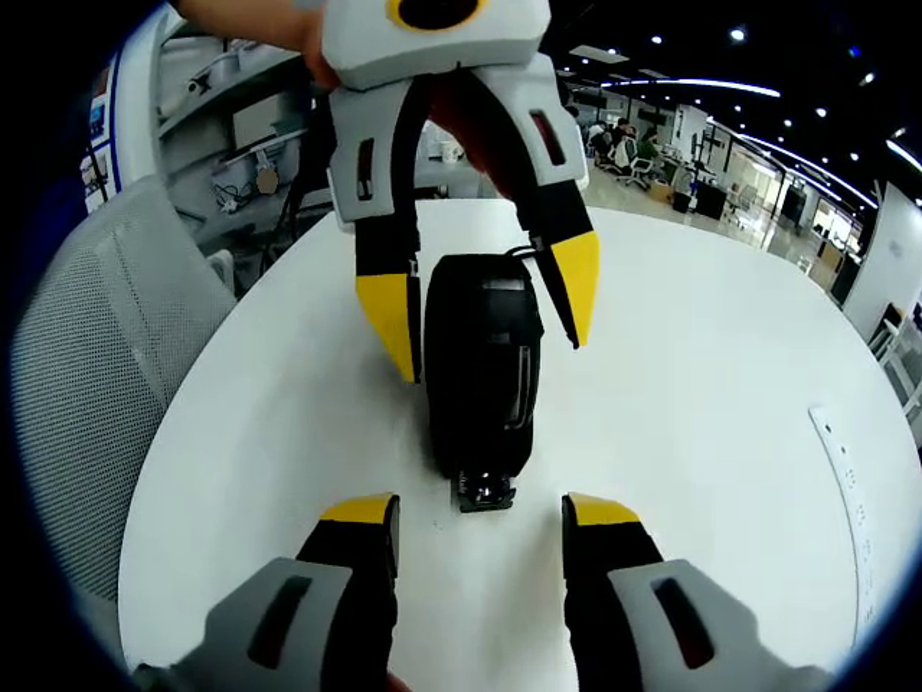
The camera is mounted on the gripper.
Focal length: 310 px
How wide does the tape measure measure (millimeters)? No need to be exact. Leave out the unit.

45

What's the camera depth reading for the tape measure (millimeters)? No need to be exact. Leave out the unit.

107

